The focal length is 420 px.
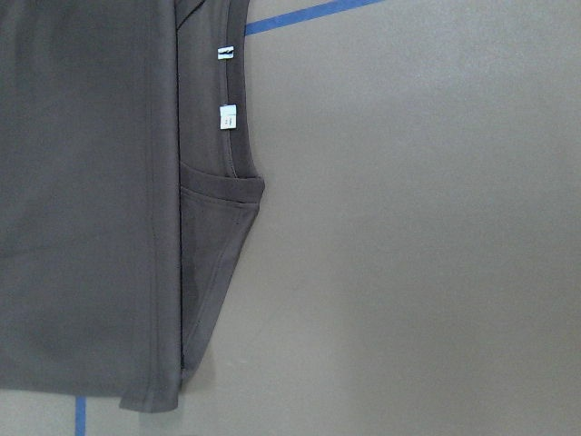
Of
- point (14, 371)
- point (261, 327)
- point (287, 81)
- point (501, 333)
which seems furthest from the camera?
point (14, 371)

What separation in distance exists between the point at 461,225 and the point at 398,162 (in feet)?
0.192

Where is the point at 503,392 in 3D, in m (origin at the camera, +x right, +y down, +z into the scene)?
(0.126, 0.105, 0.250)

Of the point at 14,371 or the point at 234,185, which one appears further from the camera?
the point at 14,371

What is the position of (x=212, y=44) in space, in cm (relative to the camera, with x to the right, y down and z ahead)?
(-6.3, -13.8, 33.6)

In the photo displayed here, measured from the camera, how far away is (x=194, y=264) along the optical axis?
0.314 m

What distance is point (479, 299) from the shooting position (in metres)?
0.260

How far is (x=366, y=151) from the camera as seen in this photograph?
0.962 ft

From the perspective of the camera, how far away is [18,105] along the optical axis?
38.6 cm

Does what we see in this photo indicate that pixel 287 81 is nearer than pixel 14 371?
Yes

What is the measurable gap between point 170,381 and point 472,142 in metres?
0.266

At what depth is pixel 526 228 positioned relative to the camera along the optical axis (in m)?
0.258

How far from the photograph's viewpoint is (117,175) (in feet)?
1.123

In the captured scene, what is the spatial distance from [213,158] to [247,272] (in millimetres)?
92

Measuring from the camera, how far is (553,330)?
24.7 cm

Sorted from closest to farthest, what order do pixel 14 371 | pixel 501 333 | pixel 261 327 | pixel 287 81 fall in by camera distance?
pixel 501 333
pixel 261 327
pixel 287 81
pixel 14 371

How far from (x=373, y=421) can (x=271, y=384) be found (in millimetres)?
71

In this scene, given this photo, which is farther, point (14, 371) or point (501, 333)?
point (14, 371)

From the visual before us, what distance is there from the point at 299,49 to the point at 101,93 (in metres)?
0.176

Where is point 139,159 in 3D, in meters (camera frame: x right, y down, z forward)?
(-0.123, -0.046, 0.338)

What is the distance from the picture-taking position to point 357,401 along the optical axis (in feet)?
0.889

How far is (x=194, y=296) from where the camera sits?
1.020ft

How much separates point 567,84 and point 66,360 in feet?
1.333
